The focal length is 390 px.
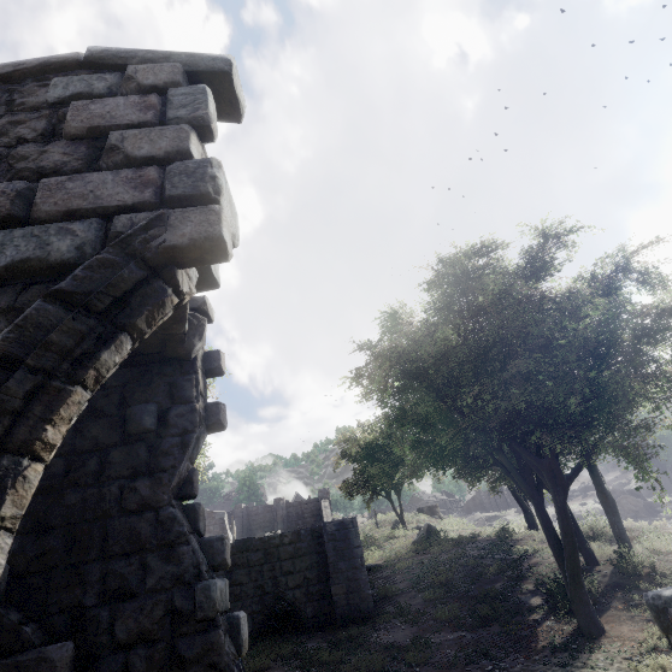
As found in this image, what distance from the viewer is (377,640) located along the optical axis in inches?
429

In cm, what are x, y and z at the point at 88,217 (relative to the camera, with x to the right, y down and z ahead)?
(-145, -69, 226)

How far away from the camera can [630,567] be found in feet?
36.2

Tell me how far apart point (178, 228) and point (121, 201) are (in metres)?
0.44

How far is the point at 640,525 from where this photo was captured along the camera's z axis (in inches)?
650

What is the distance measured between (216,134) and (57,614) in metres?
4.90

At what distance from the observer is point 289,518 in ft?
136

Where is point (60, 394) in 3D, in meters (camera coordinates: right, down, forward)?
(-1.32, 0.28, 1.85)

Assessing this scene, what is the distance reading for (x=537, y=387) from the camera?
8330 millimetres

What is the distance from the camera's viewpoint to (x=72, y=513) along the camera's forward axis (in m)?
4.42

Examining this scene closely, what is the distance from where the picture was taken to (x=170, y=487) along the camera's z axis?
457 centimetres

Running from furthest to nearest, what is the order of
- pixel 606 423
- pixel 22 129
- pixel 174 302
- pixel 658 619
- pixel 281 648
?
pixel 281 648 > pixel 606 423 > pixel 658 619 > pixel 22 129 > pixel 174 302

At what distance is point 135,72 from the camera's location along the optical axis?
301 centimetres

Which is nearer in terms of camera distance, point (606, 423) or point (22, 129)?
point (22, 129)

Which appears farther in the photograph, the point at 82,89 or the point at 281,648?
the point at 281,648

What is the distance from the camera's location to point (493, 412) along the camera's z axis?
30.3 feet

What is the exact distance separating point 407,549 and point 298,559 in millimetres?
9573

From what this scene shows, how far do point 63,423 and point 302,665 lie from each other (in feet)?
37.1

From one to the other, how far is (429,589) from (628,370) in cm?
1055

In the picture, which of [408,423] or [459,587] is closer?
[408,423]

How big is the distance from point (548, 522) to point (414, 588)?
22.9ft

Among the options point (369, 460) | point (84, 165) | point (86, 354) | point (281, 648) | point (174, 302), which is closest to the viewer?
point (86, 354)

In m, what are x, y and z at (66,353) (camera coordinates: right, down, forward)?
(-1.32, 0.09, 1.89)
